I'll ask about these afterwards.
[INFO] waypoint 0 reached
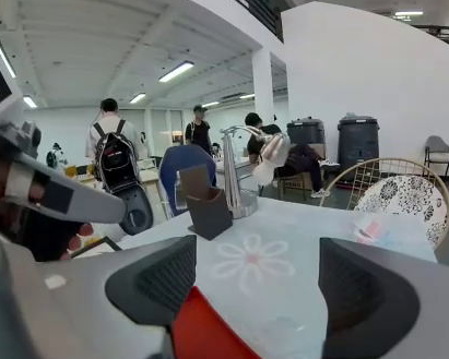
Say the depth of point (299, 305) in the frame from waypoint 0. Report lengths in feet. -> 0.6
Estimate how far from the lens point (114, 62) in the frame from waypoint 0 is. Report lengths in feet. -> 8.6
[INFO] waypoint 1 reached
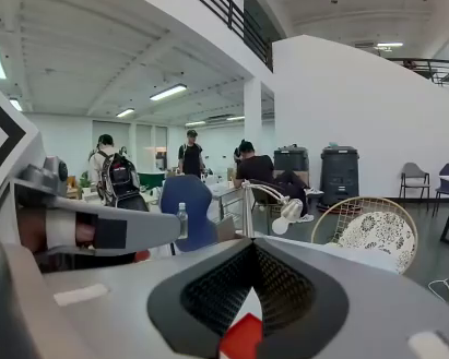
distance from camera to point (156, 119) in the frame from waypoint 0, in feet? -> 17.1
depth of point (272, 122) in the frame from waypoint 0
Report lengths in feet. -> 8.1
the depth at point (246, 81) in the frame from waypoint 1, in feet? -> 8.6
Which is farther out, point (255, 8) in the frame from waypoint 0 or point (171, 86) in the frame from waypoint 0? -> point (171, 86) in the frame from waypoint 0
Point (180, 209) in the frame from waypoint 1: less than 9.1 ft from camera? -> Yes
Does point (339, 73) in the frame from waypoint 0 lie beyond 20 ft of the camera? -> No
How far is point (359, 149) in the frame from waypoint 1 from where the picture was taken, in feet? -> 7.2
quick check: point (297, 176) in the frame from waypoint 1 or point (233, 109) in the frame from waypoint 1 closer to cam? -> point (297, 176) in the frame from waypoint 1
